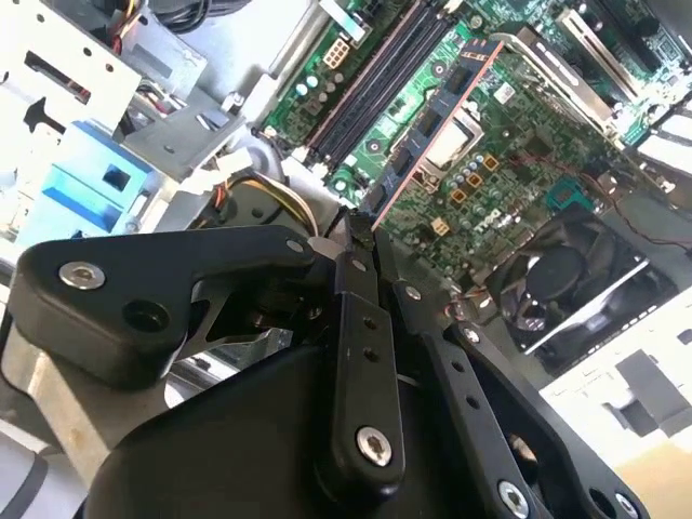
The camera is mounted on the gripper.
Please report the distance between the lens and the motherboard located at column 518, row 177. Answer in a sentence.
The estimated depth of the motherboard located at column 518, row 177 from the camera is 36 centimeters.
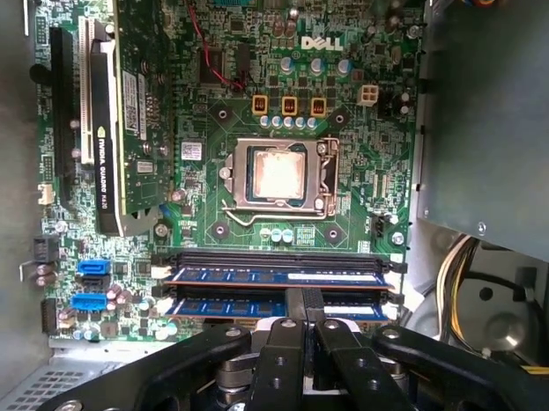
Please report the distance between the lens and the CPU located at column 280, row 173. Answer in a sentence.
The estimated depth of the CPU located at column 280, row 173 from the camera is 22 centimeters.
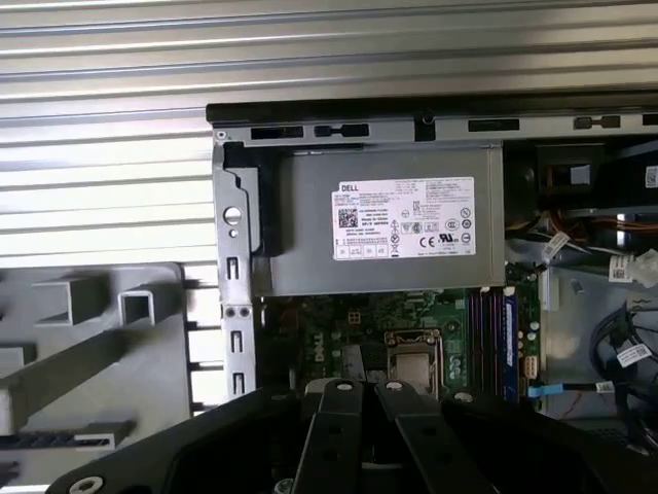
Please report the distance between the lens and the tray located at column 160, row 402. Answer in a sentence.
The estimated depth of the tray located at column 160, row 402 from the camera is 38 centimeters.
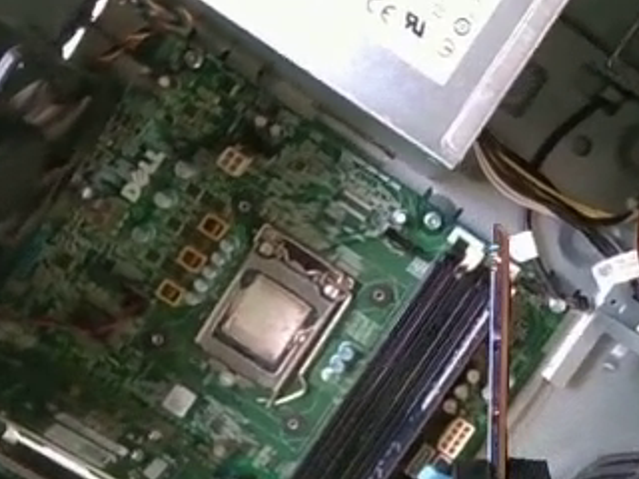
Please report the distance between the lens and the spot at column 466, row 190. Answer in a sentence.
The estimated depth of the spot at column 466, row 190 from the camera is 38 centimeters.
